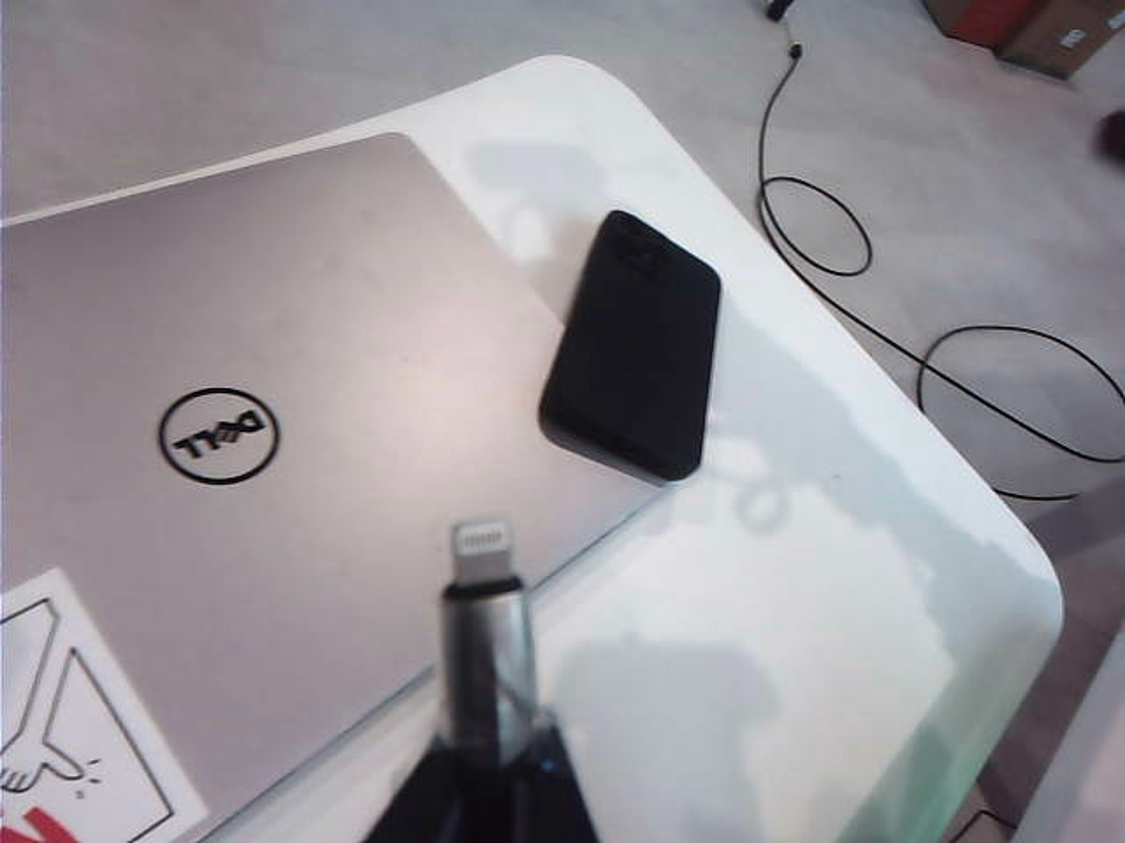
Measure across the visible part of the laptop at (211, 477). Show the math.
Physical size ≈ 22.4 cm
Opposite edges: (22, 224), (379, 703)
Size in the image = √((379 − 22)² + (703 − 224)²) = 597 px
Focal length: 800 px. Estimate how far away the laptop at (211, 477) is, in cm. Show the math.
Distance from the camera = focal length × physical size / size in the image = 800 × 22.4 / 597 = 30.0 cm
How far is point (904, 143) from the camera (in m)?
2.161
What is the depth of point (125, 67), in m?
1.260
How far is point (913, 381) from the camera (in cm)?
165.2
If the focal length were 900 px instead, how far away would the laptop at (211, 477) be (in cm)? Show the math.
Distance from the camera = focal length × physical size / size in the image = 900 × 22.4 / 597 = 33.8 cm
